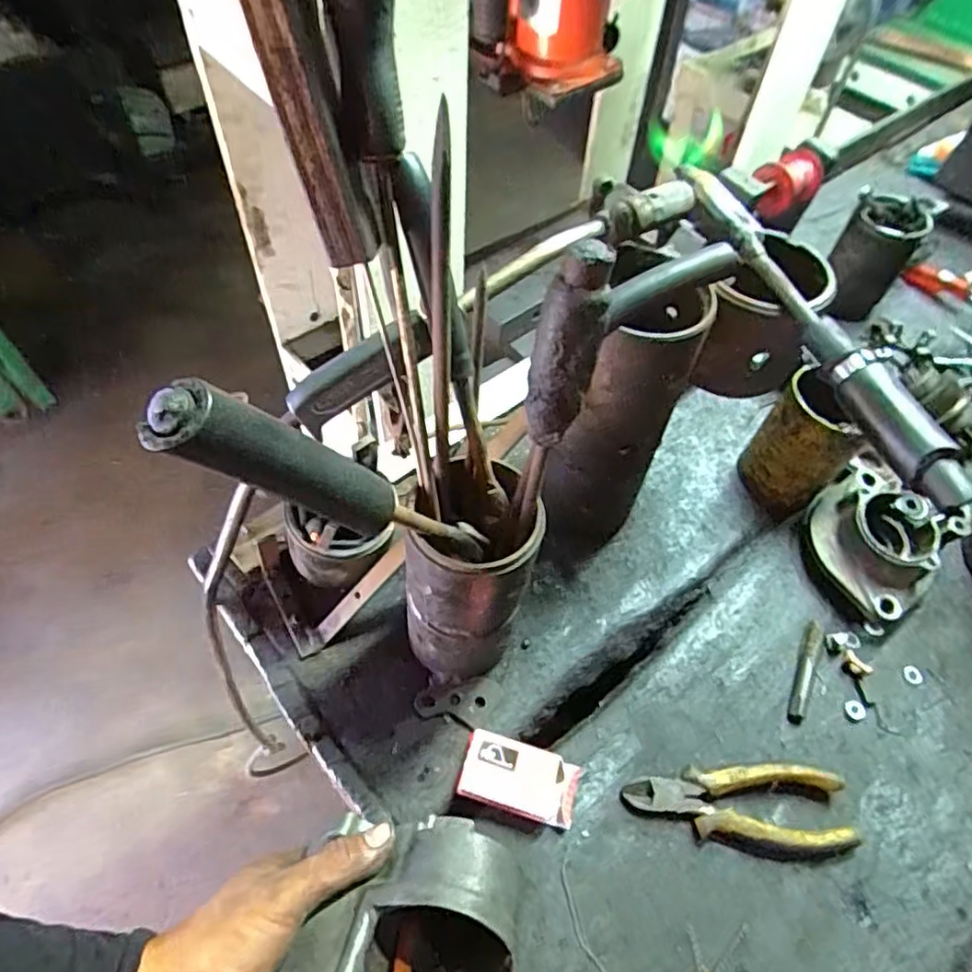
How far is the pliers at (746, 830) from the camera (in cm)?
44.7
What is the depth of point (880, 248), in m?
0.68
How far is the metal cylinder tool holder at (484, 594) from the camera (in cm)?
42.9
